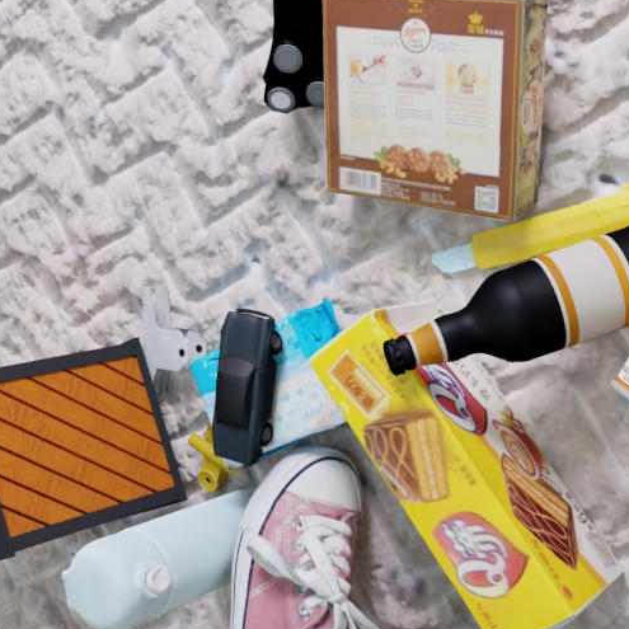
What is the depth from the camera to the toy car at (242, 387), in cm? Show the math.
Edges: (254, 310), (237, 464)
Actual size parallel to the image plane ≈ 11.2 cm
Size in the image = sqrt((254 - 237)^2 + (464 - 310)^2) = 155 px
Focal length ≈ 1170 px
Distance = focal length * actual size / size in the image = 1170 * 11.2 / 155 = 84.5 cm
